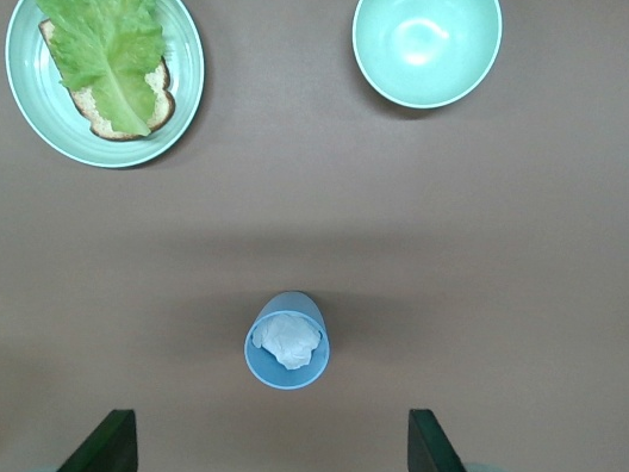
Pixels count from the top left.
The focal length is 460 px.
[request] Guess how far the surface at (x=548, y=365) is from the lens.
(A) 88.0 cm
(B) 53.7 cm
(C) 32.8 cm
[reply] B
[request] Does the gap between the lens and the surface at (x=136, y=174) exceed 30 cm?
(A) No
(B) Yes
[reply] B
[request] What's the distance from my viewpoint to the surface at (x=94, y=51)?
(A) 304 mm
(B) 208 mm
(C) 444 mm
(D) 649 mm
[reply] C
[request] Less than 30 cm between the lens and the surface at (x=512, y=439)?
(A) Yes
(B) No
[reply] B
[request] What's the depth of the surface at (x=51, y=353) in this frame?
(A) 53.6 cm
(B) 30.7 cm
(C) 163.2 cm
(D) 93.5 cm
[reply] A
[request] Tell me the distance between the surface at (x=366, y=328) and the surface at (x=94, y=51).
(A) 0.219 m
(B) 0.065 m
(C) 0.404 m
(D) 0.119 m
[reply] C
